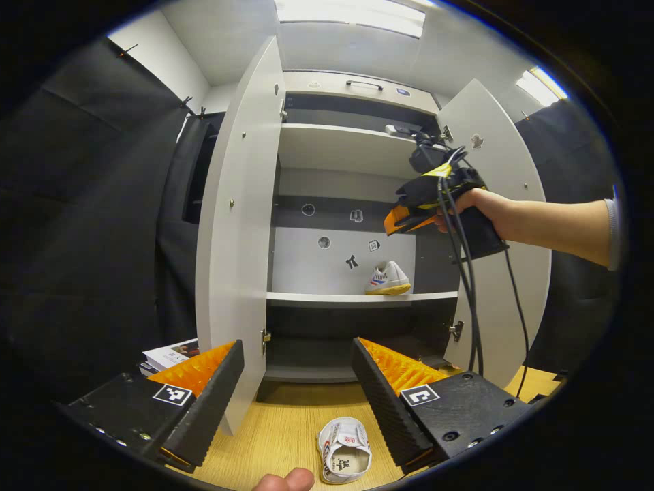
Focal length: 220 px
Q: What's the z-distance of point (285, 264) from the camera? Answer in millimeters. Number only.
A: 619
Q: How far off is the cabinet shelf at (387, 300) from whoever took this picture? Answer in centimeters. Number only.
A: 39.4
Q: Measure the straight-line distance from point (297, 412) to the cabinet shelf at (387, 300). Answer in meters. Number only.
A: 0.354
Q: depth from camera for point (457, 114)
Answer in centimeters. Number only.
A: 40.5
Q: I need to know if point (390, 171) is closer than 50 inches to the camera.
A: Yes
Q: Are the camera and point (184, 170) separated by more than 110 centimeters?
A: No
